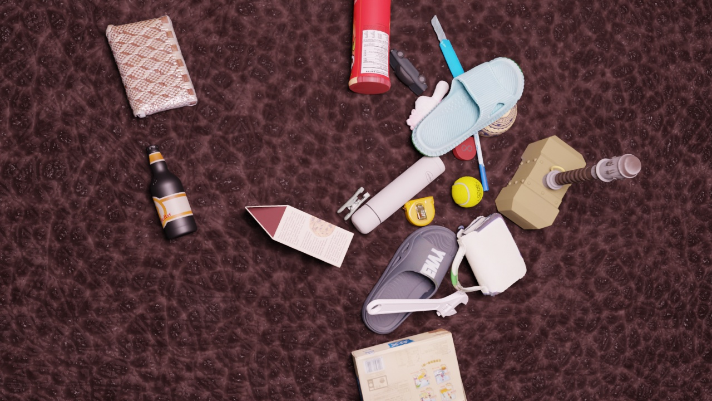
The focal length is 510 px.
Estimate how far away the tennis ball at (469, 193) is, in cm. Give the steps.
Edge pixels: (451, 192), (483, 192)
Actual size ≈ 6.9 cm
Size in pixels = 483 - 451 = 32 px
Distance = focal length · actual size / size in pixels = 510 · 6.9 / 32 = 110.0 cm
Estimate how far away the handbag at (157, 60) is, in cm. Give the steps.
Edge pixels: (136, 21), (166, 110)
Actual size ≈ 18.2 cm
Size in pixels = √((166 - 136)² + (110 - 21)²) = 94 px
Distance = focal length · actual size / size in pixels = 510 · 18.2 / 94 = 98.7 cm
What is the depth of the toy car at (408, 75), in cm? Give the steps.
Edge pixels: (389, 51), (424, 91)
Actual size ≈ 11.2 cm
Size in pixels = √((424 - 389)² + (91 - 51)²) = 53 px
Distance = focal length · actual size / size in pixels = 510 · 11.2 / 53 = 107.8 cm
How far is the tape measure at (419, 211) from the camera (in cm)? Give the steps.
Edge pixels: (404, 211), (435, 211)
Actual size ≈ 6.5 cm
Size in pixels = 435 - 404 = 31 px
Distance = focal length · actual size / size in pixels = 510 · 6.5 / 31 = 106.9 cm
